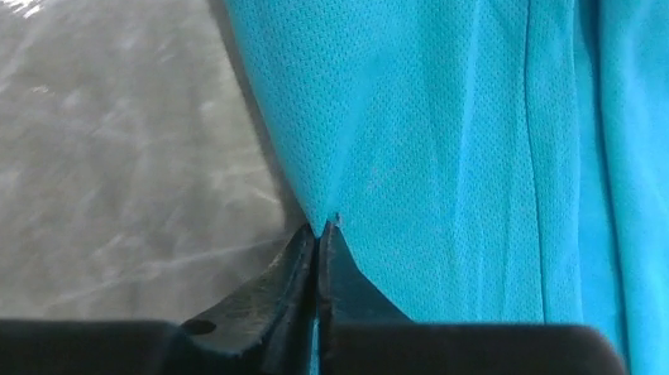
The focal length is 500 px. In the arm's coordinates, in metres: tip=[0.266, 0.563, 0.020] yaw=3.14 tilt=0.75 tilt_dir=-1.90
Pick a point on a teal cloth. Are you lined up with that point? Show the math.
Teal cloth: at (487, 61)
Where the gripper would land, going straight down: (318, 237)
Error right in the picture ≈ 0.054 m
Error up in the picture ≈ 0.052 m
Picture right, in the arm's axes = (cos(yaw), sin(yaw)) = (cos(3.14), sin(3.14)) = (-1.000, 0.002)
Picture up, in the arm's axes = (-sin(yaw), cos(yaw)) = (-0.002, -1.000)
Move = error right · picture right + error up · picture up = 0.054 · (-1.000, 0.002) + 0.052 · (-0.002, -1.000) = (-0.054, -0.052) m
Target = tip + move = (0.266, 0.563) + (-0.054, -0.052) = (0.212, 0.511) m
Distance to move = √((-0.054)² + (-0.052)²) = 0.075 m
Lined up (within 0.02 m)? 0.075 ≥ 0.02, so no
